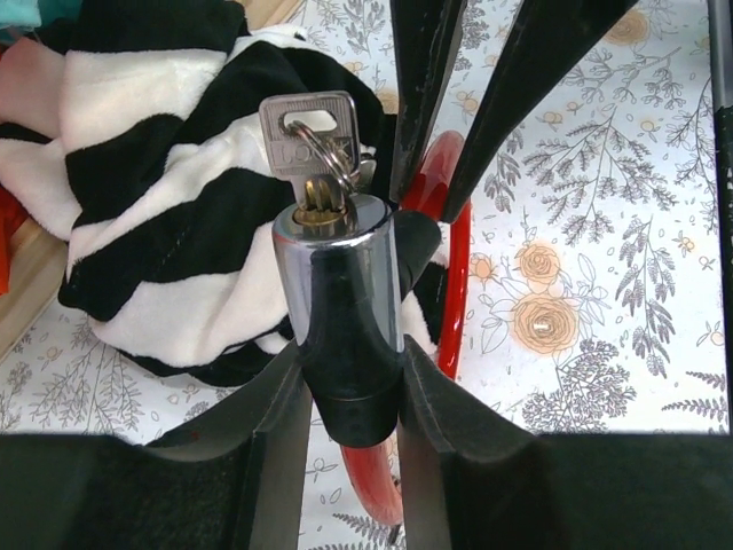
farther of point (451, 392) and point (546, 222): point (546, 222)
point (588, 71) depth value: 15.1 inches
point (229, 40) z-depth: 12.7 inches
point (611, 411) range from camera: 11.6 inches
